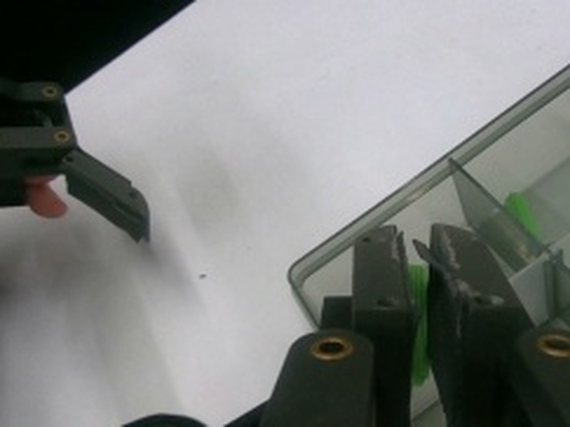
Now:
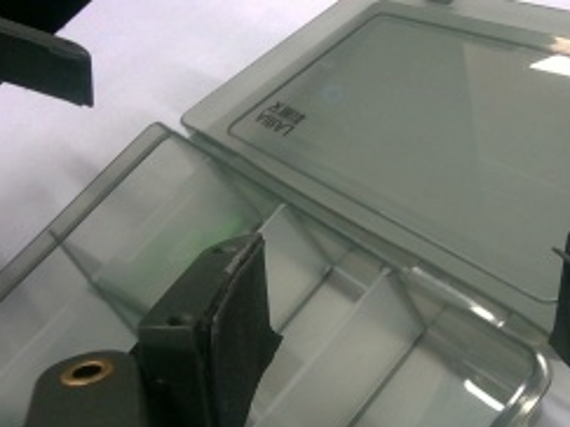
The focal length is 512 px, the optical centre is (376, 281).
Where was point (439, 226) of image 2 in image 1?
out of view
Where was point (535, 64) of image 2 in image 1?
out of view
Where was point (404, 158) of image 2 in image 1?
out of view
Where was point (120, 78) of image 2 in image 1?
out of view
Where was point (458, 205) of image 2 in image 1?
out of view
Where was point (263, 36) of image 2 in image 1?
out of view
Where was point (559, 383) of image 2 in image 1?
out of view
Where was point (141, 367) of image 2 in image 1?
on the gripper
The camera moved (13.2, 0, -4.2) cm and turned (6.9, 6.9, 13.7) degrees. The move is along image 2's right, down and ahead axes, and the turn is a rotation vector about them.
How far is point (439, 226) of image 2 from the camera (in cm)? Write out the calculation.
Same point in image 1: out of view, so can't triangulate
Depth by eye ≈ 19.3 cm
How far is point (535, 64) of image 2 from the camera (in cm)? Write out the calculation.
Same point in image 1: out of view, so can't triangulate
Depth by eye ≈ 21.6 cm
